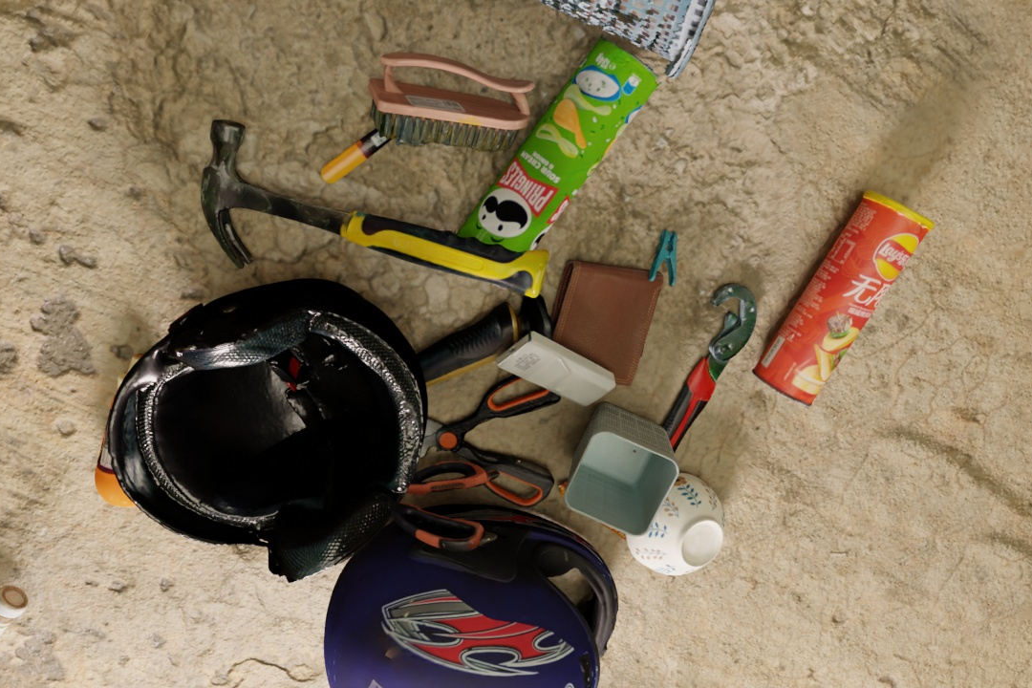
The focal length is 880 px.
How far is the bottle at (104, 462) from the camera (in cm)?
86.1
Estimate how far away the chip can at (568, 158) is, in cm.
80.4
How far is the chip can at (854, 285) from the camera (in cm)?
87.9
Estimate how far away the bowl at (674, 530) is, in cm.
94.5
